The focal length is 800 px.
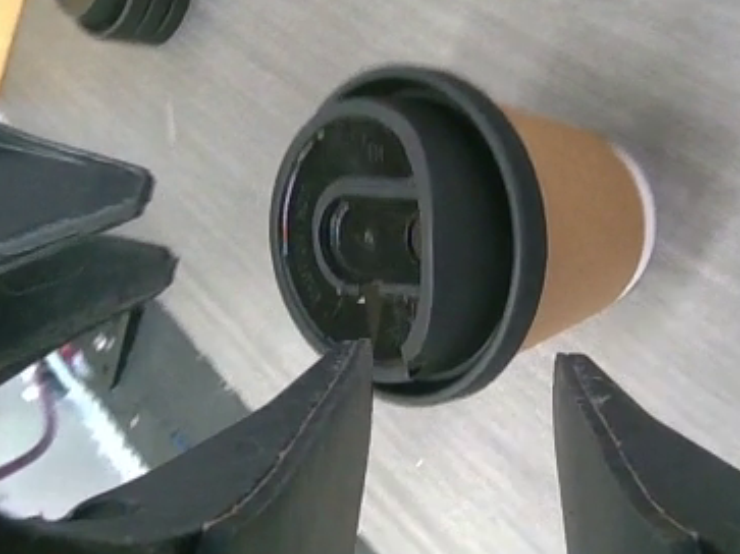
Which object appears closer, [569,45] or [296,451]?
[296,451]

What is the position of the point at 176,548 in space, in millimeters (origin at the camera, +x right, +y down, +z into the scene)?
(-13, 18, 54)

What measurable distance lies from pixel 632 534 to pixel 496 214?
12.1cm

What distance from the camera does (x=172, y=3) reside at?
431 millimetres

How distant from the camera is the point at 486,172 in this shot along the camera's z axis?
7.30 inches

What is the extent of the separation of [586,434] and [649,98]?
0.595 ft

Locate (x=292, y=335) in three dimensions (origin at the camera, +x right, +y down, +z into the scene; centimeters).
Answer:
(-3.7, 2.8, 39.8)

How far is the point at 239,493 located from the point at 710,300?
0.20 metres

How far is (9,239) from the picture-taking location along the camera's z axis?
196mm

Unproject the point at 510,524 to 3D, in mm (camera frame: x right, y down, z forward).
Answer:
(56, 98, 310)

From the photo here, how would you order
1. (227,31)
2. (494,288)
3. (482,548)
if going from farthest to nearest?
(227,31) → (482,548) → (494,288)

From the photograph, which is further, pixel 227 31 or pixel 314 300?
pixel 227 31

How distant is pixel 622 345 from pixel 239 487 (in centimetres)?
20.8

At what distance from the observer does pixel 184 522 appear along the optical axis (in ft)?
0.23

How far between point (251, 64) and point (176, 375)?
0.19 metres

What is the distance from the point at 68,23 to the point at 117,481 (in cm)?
29.8

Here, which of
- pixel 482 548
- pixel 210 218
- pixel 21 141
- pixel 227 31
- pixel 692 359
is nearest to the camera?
pixel 21 141

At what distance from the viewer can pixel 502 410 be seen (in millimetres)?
308

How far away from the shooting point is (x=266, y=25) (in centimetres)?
39.1

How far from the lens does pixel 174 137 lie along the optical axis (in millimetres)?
460

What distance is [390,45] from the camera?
0.33 m

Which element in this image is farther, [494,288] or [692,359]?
[692,359]

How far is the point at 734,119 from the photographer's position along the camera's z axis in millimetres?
230
